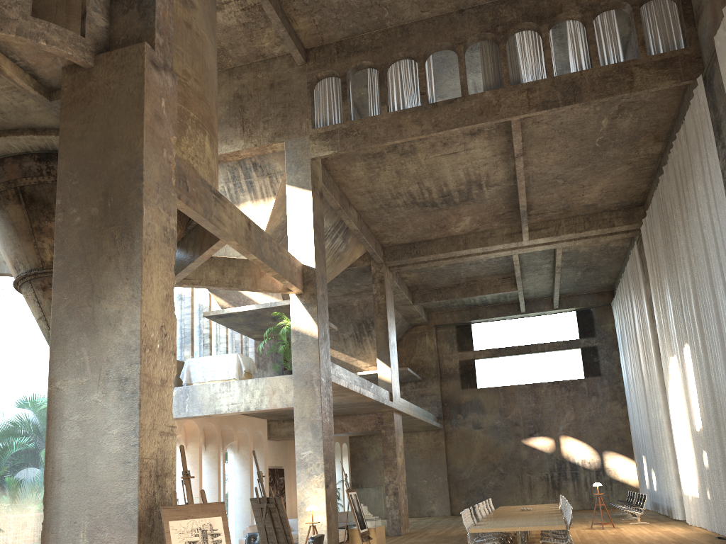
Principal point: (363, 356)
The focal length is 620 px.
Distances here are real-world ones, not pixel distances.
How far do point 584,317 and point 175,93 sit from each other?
943 inches

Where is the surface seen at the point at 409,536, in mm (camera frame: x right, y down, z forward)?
(1392, 5414, 18682)

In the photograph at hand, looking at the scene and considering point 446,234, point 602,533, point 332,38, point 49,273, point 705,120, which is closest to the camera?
point 49,273

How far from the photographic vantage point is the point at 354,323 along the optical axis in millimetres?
26055

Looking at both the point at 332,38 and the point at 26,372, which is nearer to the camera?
the point at 332,38

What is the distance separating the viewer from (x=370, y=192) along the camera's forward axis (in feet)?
55.5

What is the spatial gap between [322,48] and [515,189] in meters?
6.42

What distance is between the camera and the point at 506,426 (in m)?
28.0

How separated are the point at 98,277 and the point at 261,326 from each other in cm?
1134

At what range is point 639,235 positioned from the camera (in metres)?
19.4

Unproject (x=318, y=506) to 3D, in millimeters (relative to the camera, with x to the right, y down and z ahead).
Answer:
(-881, 2999, 12393)

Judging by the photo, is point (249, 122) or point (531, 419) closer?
point (249, 122)

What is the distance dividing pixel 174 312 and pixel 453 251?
48.1 ft

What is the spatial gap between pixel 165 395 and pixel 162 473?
79 cm

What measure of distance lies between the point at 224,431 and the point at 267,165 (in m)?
7.64

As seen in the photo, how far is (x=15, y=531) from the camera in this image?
1718 inches

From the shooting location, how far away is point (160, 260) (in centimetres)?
658

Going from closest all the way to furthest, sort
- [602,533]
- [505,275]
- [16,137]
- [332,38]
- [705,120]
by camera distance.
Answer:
[16,137]
[705,120]
[332,38]
[602,533]
[505,275]

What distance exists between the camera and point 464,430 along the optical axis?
93.4 feet

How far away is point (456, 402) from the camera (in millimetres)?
28783

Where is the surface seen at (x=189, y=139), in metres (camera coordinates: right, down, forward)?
(-2.63, -3.30, 9.46)

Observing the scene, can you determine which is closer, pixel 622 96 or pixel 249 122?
pixel 622 96

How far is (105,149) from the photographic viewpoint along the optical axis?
666 centimetres
